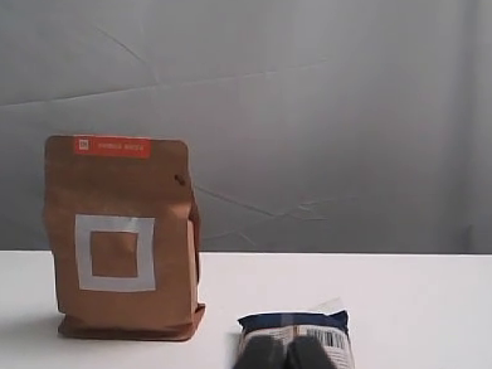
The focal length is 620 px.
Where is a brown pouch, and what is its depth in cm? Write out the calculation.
Position in the image: (121, 213)
Edges: (124, 137), (124, 338)
Span in pixels = 338 − 137 = 201 px
True span ≈ 18.6 cm
Distance from the camera = focal length × true span ÷ span in pixels = 620 × 18.6 ÷ 201 = 57.4 cm
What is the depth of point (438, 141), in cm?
95.9
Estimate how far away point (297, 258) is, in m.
0.729
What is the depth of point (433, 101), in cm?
93.5
